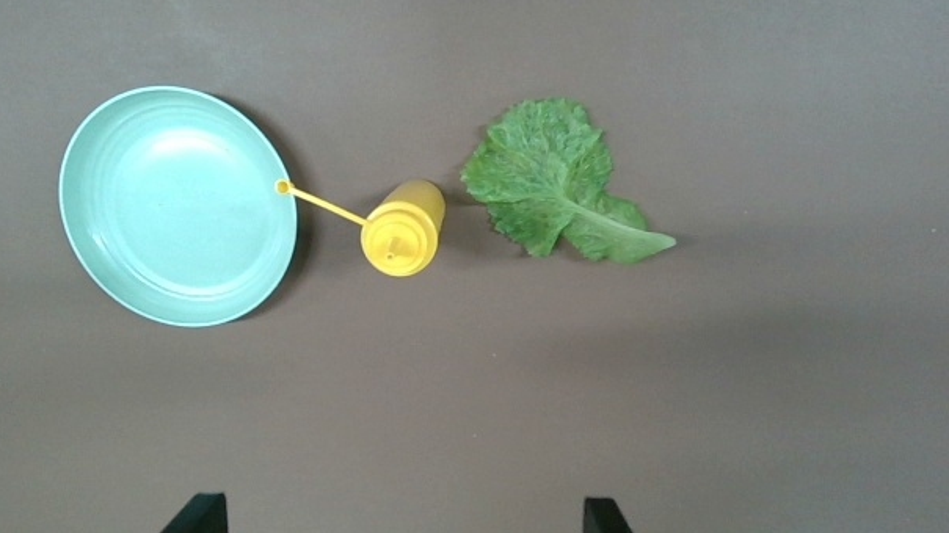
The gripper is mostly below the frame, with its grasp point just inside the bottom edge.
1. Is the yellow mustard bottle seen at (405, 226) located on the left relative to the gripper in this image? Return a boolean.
true
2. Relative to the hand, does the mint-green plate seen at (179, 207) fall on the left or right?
left
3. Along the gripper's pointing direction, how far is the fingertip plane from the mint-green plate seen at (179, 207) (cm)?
37
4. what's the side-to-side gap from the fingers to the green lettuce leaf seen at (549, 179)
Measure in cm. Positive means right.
9
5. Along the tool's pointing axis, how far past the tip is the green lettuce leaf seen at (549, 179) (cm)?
33
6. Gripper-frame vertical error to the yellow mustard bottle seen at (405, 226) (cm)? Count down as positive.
-7
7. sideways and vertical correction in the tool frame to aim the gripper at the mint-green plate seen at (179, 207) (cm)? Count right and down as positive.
-22, -9
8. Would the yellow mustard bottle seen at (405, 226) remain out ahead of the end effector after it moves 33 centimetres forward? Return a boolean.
false
